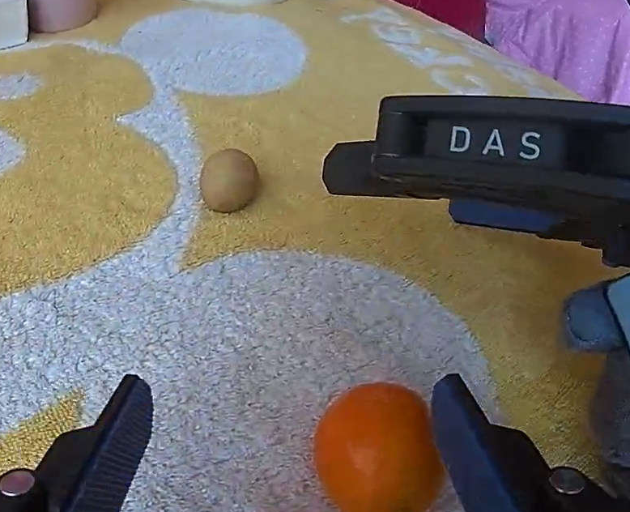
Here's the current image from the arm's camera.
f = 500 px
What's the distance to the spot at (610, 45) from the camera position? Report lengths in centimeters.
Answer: 93.9 cm
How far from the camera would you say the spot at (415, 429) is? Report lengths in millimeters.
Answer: 123 mm
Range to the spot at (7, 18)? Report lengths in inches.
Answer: 11.6 in
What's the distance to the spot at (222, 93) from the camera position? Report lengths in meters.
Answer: 0.285 m
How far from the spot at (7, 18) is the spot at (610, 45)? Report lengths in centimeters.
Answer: 117.0 cm
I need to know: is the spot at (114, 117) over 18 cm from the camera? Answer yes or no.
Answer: Yes
